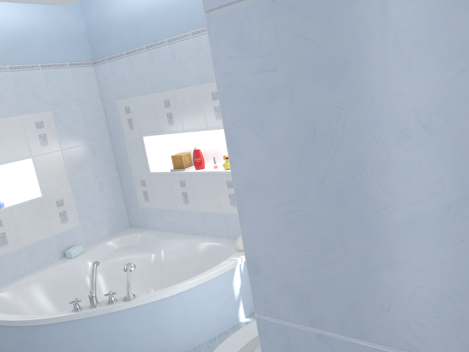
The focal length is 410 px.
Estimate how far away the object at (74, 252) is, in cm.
345.9
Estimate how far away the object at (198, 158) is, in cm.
331.0
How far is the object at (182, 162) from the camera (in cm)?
345.8
